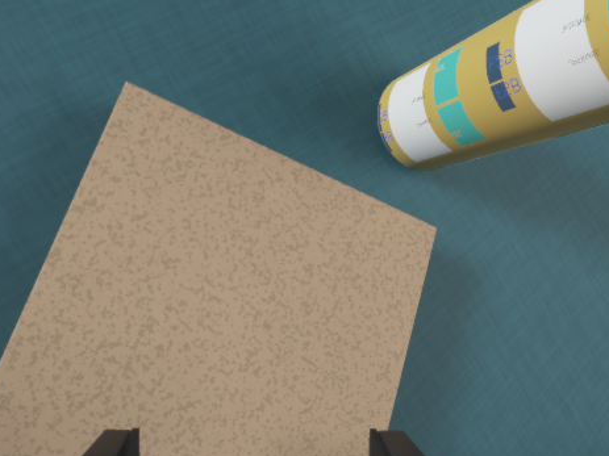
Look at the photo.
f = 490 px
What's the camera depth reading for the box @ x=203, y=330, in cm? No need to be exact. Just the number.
18

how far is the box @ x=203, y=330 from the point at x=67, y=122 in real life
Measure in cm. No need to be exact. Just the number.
10

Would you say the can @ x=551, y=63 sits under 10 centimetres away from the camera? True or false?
False

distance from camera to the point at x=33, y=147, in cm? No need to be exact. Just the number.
19

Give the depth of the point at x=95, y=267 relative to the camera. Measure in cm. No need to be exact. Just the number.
17

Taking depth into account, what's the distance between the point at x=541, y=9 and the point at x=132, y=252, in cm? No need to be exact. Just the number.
17

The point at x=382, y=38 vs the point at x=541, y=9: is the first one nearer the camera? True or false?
False

